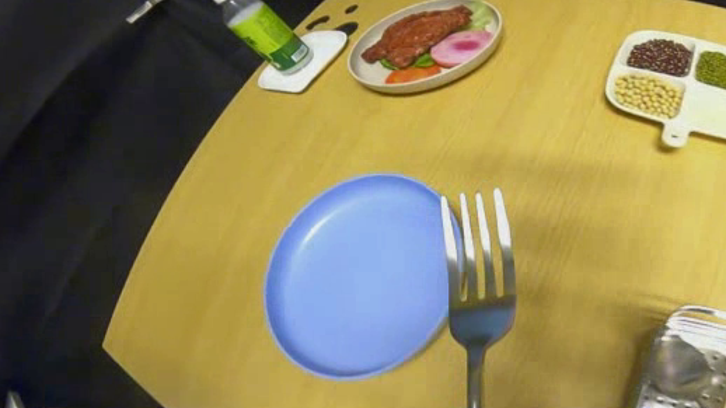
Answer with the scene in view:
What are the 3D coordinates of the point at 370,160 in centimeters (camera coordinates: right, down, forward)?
(0.7, -5.5, 50.2)

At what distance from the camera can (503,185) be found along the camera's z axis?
1.318 ft

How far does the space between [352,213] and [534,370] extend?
0.24m

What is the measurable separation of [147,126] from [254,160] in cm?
55.6

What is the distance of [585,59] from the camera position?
45.2cm

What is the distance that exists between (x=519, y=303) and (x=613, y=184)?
14.5cm

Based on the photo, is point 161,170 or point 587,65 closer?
point 587,65

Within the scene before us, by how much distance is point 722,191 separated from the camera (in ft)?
0.97

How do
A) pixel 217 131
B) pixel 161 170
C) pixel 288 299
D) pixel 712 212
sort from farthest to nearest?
pixel 161 170, pixel 217 131, pixel 288 299, pixel 712 212

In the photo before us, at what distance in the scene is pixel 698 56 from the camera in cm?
37.4

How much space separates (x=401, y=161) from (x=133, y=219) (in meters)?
0.82

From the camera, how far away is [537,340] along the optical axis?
1.011 feet

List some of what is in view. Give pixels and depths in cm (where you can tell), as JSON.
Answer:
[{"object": "fork", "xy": [480, 286]}, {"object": "counter", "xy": [583, 180], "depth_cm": 36.6}]

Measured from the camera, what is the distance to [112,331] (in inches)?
24.26

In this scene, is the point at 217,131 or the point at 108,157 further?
the point at 108,157

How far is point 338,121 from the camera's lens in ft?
1.88

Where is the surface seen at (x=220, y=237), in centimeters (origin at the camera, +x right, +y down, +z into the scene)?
(-18.1, 3.9, 56.6)

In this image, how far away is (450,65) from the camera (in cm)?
52.0
